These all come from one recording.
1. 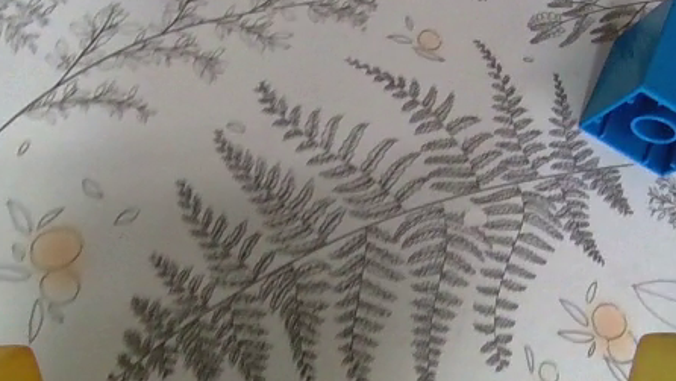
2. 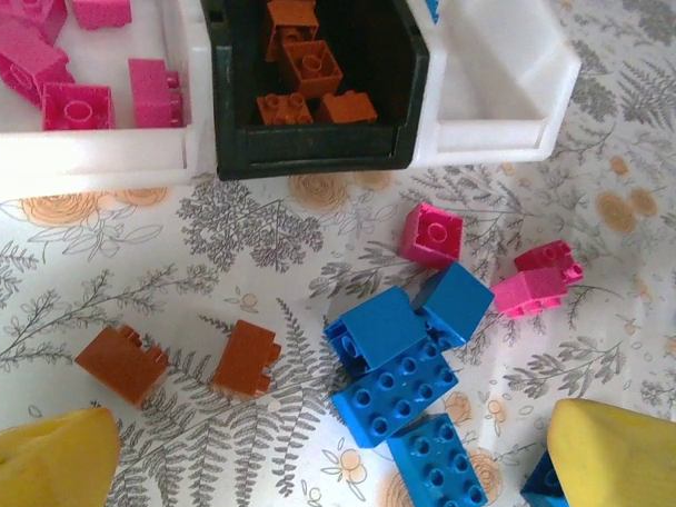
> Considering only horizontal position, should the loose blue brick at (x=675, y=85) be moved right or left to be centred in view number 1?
left
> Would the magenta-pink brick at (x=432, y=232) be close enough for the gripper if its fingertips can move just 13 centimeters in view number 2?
nope
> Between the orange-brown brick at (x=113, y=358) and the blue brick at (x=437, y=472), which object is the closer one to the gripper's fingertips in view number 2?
the orange-brown brick
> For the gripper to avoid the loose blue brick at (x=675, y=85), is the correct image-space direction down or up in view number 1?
down
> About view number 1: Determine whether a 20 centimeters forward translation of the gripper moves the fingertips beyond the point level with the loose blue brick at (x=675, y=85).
yep
